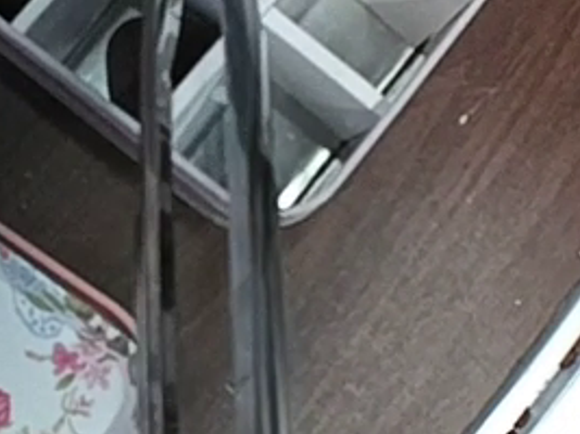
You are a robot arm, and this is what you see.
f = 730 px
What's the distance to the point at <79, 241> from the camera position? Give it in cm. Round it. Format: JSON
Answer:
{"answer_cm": 22}
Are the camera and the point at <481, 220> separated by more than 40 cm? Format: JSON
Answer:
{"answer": false}
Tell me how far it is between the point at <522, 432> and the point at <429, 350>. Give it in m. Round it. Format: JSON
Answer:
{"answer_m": 0.05}
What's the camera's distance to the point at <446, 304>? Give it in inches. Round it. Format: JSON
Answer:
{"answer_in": 10}
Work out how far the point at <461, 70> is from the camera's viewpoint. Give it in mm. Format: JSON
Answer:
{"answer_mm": 250}
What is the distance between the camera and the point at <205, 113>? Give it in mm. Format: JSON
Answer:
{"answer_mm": 204}
